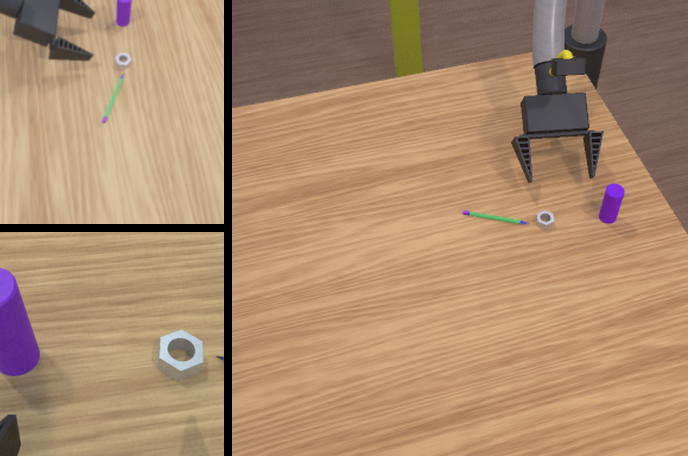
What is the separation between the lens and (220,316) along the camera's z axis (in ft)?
0.796

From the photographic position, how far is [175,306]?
248 mm

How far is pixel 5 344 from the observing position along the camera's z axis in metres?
0.189

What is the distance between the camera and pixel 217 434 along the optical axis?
197 millimetres

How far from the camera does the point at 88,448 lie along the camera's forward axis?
0.637 feet

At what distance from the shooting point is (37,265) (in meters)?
0.270

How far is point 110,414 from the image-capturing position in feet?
0.671

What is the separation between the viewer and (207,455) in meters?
0.191

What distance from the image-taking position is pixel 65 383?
0.216 m
